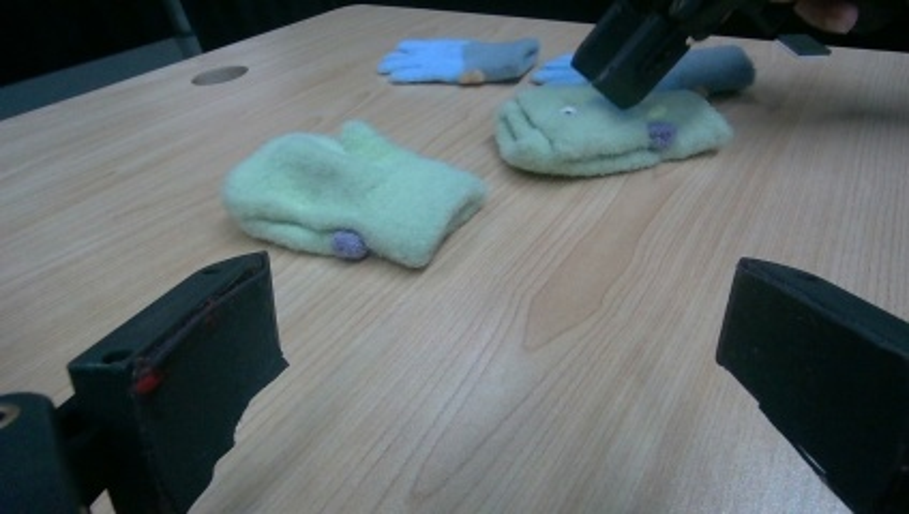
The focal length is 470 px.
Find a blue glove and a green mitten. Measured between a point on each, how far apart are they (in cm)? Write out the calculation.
Blue glove: pixel (455, 61), depth ~ 35.9 cm
Green mitten: pixel (346, 198), depth ~ 20.1 cm
Offset across the image ~ 13.5 cm
Depth offset = 35.9 - 20.1 = 15.8 cm
Total distance = sqrt(offset across the image**2 + depth offset**2) = sqrt(13.5**2 + 15.8**2) = 20.8 cm
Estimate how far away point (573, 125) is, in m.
0.232
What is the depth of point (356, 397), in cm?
15.0
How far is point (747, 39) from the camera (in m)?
0.384
